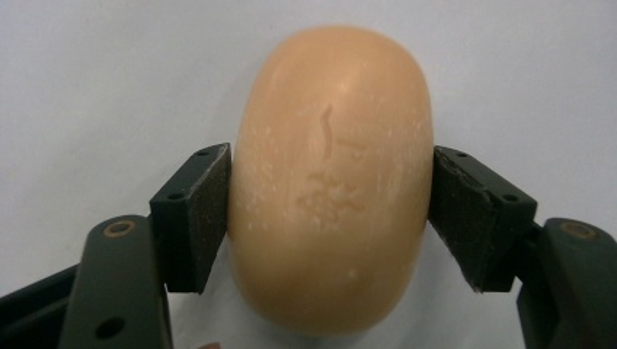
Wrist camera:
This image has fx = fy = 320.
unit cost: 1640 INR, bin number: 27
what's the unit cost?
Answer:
1640 INR
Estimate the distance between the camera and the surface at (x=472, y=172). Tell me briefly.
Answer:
Roughly 7.9 cm from the viewpoint.
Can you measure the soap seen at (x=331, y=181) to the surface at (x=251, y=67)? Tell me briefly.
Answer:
About 6.0 cm, straight-line.
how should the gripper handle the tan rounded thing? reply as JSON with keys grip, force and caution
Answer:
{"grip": "one finger on each long side, near the middle", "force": "light to moderate", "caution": "smooth curved surface may slip, so lift slowly"}
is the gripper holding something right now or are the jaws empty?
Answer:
The jaws are closed around an object, one on each side of it.
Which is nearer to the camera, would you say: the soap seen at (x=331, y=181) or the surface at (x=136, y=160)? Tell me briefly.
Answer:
The soap seen at (x=331, y=181) is in front.
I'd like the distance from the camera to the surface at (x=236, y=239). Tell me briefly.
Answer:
Its depth is about 8.7 cm.
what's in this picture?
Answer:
A smooth, rounded tan bar that looks like soap, with faint markings pressed into its top, sits between two black gripper fingers over a plain pale surface.
